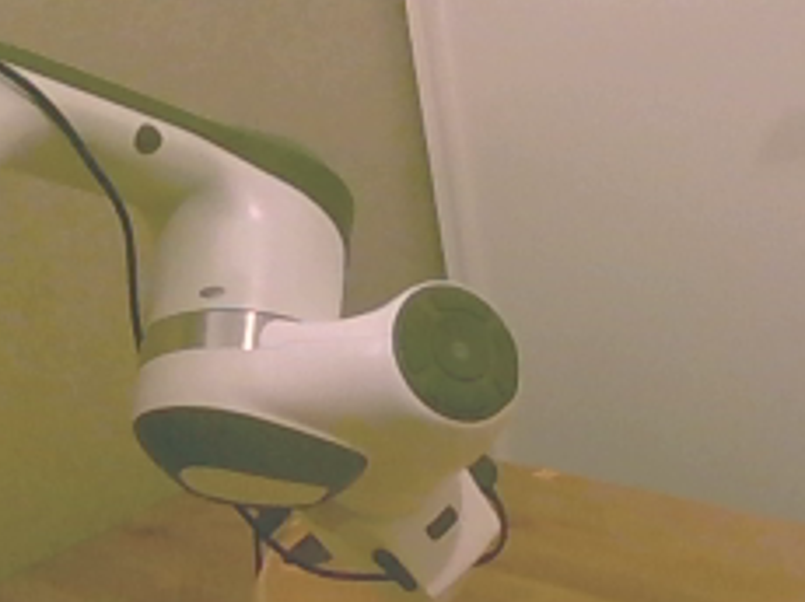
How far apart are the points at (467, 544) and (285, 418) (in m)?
0.18
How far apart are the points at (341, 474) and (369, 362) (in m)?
0.06
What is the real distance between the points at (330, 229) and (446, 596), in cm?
23.3
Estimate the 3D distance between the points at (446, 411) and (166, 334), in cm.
13.6
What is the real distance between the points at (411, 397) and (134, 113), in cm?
17.9
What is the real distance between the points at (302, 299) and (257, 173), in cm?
6.7
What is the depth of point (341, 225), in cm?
69.3
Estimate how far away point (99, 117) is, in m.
0.60
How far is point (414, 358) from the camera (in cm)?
61.8
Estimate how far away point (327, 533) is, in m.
0.82
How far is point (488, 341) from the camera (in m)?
0.65
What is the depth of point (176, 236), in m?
0.66
